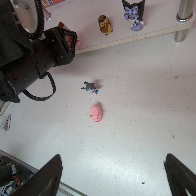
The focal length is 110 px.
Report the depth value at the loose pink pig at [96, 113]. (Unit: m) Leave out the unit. 0.326
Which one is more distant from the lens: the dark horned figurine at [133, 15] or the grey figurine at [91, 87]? grey figurine
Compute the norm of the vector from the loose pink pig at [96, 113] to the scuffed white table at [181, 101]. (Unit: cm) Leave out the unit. 22.5
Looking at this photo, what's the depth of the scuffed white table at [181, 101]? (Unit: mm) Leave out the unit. 241
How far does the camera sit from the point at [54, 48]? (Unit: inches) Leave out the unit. 9.7
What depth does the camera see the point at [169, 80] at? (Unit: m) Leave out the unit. 0.264
